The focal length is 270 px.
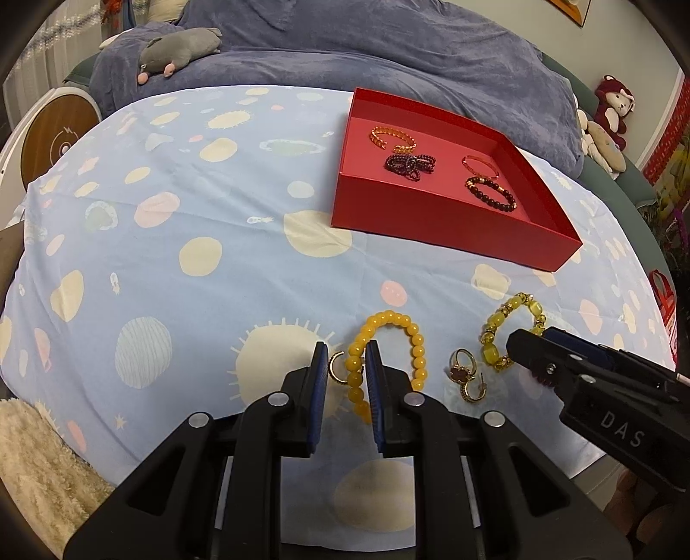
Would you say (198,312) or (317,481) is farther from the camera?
(198,312)

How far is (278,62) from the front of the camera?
0.694 meters

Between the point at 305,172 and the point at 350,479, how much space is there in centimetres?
24.4

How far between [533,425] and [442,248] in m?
0.159

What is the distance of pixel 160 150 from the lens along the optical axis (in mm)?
236

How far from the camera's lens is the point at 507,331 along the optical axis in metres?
0.173

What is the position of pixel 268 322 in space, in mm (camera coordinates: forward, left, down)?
(151, 45, 25)

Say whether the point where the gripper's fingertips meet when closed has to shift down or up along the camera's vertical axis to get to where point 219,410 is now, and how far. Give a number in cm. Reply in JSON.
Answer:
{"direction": "down", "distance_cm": 3.5}

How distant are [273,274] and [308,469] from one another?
0.120 meters

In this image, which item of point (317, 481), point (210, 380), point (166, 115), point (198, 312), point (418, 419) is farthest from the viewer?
point (166, 115)

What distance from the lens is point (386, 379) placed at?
8.9 centimetres

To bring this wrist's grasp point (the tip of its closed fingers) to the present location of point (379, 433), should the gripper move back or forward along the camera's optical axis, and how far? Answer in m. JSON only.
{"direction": "back", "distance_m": 0.062}

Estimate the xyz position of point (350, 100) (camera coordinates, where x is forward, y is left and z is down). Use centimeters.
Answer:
(38.1, -0.9, -30.7)

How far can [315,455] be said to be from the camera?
0.113 meters

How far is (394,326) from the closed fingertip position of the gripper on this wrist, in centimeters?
4.4

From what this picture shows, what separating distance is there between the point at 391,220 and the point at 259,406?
0.511 feet

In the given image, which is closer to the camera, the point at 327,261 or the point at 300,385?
the point at 300,385

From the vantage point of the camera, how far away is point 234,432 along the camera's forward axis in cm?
6.3

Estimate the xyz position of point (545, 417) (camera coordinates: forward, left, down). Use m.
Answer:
(0.135, -0.150, 0.103)

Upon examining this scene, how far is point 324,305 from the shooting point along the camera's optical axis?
163mm

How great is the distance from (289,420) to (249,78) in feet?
3.205

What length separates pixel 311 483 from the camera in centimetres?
10.4

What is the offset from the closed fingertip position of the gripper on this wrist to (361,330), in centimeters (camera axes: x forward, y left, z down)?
(1.9, -1.0, -0.5)

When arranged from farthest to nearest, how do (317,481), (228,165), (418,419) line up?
(228,165), (317,481), (418,419)

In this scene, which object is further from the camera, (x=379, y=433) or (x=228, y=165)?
(x=228, y=165)

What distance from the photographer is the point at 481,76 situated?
86.6cm

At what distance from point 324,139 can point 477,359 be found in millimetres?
275
